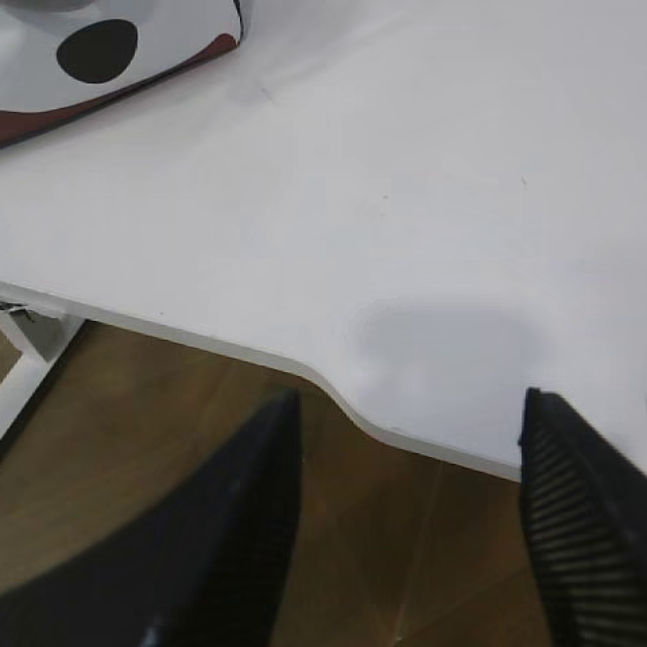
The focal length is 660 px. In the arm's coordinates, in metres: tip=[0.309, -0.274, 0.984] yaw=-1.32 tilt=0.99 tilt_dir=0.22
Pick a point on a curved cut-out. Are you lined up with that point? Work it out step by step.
Curved cut-out: pixel (347, 405)
Where the gripper would land if it went straight down: (377, 601)
Gap right in the picture ≈ -0.016 m
Gap up in the picture ≈ 0.094 m
Picture right, in the arm's axes = (cos(yaw), sin(yaw)) = (cos(-1.32), sin(-1.32)) = (0.248, -0.969)
Picture up, in the arm's axes = (-sin(yaw), cos(yaw)) = (0.969, 0.248)
Move = gap right * picture right + gap up * picture up = -0.016 * (0.248, -0.969) + 0.094 * (0.969, 0.248) = (0.087, 0.039) m
New position = tip + move = (0.309, -0.274) + (0.087, 0.039) = (0.396, -0.235) m
Distance to move = sqrt(0.087^2 + 0.039^2) = 0.095 m
Lined up (within 0.02 m)? 0.095 >= 0.02, so no
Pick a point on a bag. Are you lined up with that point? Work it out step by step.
Bag: pixel (103, 53)
Where the gripper would land if it went straight down: (377, 601)
Gap right in the picture ≈ -0.181 m
Gap up in the picture ≈ 0.323 m
Picture right, in the arm's axes = (cos(yaw), sin(yaw)) = (cos(-1.32), sin(-1.32)) = (0.248, -0.969)
Picture up, in the arm's axes = (-sin(yaw), cos(yaw)) = (0.969, 0.248)
Move = gap right * picture right + gap up * picture up = -0.181 * (0.248, -0.969) + 0.323 * (0.969, 0.248) = (0.268, 0.255) m
New position = tip + move = (0.309, -0.274) + (0.268, 0.255) = (0.577, -0.019) m
Distance to move = sqrt(0.268^2 + 0.255^2) = 0.370 m
Lined up (within 0.02 m)? 0.370 >= 0.02, so no
